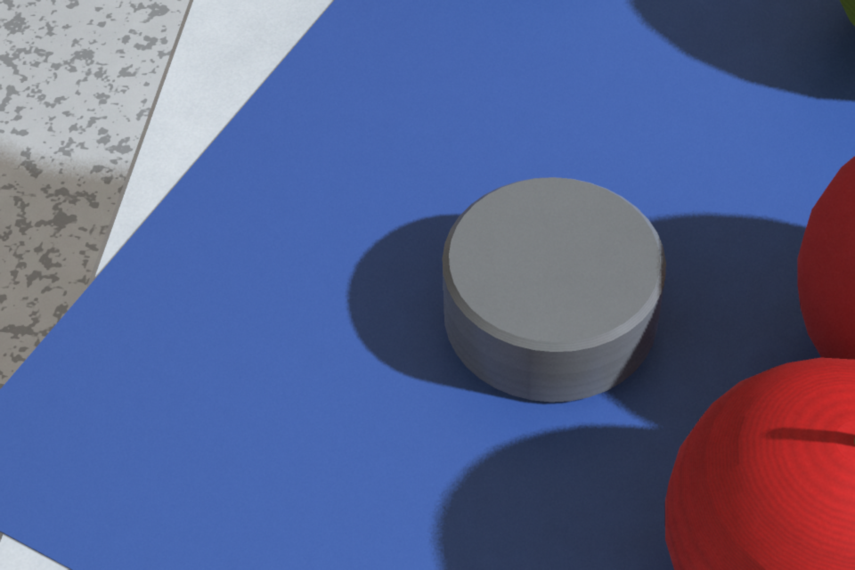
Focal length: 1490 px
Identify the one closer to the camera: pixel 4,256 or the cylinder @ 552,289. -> The cylinder @ 552,289.
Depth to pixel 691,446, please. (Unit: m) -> 0.277 metres.
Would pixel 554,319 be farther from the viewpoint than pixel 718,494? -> Yes.
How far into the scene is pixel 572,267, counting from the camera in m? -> 0.327 metres.
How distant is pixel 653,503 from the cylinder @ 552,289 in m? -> 0.051 metres.
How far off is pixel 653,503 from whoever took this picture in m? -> 0.316 metres.
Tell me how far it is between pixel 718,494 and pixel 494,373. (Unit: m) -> 0.077 metres.
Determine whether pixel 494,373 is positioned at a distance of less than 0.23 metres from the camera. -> No.
